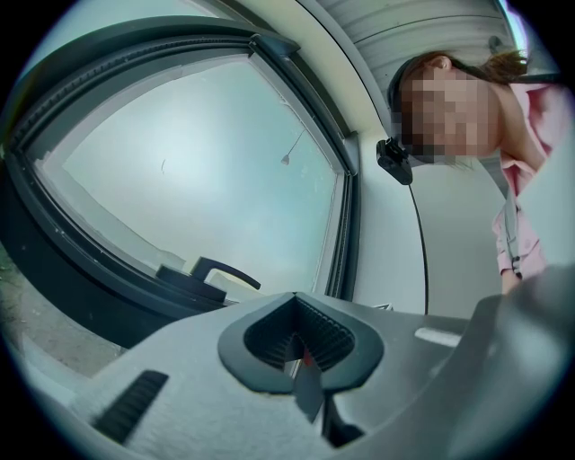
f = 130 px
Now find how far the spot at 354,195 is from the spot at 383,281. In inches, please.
around 17.1 inches

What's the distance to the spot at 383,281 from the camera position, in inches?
around 16.4 inches

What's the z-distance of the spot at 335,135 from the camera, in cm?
around 55.9 centimeters

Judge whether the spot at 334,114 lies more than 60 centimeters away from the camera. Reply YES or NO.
YES

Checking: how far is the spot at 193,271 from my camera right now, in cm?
around 18.6 centimeters

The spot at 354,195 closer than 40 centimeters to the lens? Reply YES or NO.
NO

